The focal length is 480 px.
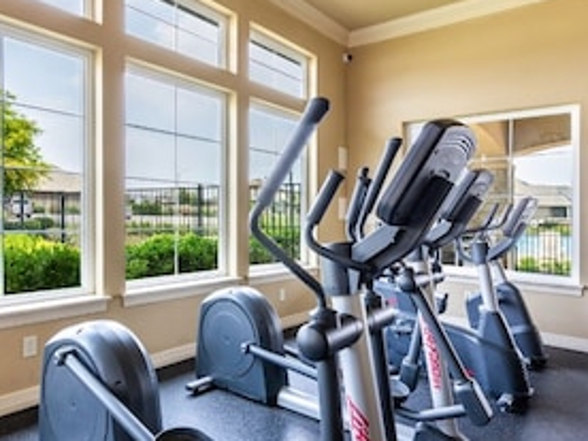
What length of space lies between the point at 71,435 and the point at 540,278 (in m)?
4.08

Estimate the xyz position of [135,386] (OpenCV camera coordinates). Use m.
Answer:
(-0.66, 0.67, 2.03)

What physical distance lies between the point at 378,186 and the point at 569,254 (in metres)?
3.80

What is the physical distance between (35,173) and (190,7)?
1.95 m

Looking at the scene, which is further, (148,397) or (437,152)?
(148,397)

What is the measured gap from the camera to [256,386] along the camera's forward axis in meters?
3.12

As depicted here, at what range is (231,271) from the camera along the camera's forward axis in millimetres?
4483

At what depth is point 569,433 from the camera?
282cm

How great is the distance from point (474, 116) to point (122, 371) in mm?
4161

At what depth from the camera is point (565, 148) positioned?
177 inches

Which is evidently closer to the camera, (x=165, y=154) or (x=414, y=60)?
(x=165, y=154)

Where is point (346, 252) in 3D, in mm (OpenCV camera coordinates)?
(141, 82, 1359)

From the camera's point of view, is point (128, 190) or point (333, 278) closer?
point (333, 278)

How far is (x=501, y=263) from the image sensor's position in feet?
15.8

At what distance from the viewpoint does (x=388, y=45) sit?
5430mm

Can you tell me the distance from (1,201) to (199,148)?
5.50ft

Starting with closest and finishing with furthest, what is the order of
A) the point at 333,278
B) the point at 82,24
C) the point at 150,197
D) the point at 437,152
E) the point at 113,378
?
the point at 437,152
the point at 333,278
the point at 113,378
the point at 82,24
the point at 150,197

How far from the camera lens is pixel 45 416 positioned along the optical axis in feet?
7.32

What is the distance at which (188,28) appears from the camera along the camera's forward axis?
3.99 metres

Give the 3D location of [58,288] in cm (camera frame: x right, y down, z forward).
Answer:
(-159, 44, 324)

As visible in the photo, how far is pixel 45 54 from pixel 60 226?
3.75 feet

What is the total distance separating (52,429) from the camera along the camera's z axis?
222cm

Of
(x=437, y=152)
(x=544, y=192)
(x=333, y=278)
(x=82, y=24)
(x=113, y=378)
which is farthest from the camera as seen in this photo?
(x=544, y=192)
